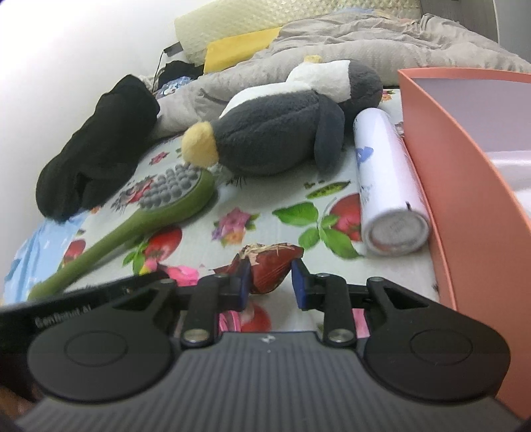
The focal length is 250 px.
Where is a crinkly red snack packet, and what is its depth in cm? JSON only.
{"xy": [269, 266], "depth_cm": 13.5}
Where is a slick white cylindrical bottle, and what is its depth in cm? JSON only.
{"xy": [385, 186], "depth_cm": 18.5}
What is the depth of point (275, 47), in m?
0.858
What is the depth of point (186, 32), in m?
1.499
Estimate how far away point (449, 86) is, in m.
0.199
